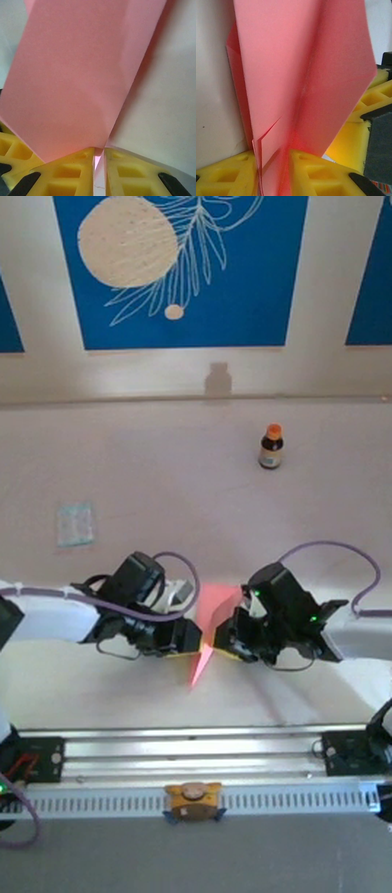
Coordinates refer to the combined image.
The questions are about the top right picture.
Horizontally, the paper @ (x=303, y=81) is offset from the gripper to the right.
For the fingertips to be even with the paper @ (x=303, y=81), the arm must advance 1.2 centimeters.
